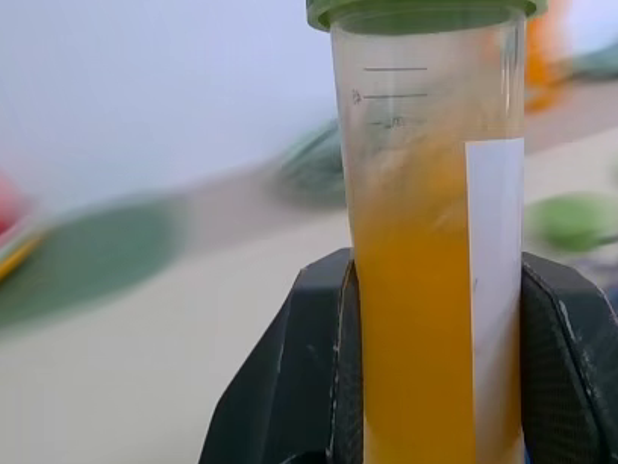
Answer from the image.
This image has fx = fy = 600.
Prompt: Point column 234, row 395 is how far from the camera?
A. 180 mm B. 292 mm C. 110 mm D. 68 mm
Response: D. 68 mm

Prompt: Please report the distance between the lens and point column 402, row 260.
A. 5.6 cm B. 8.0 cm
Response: B. 8.0 cm

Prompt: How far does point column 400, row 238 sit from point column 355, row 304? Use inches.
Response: 0.5 in

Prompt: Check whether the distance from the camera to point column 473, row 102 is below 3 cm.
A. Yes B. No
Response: B. No

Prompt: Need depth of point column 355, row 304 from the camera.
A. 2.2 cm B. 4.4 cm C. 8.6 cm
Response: C. 8.6 cm

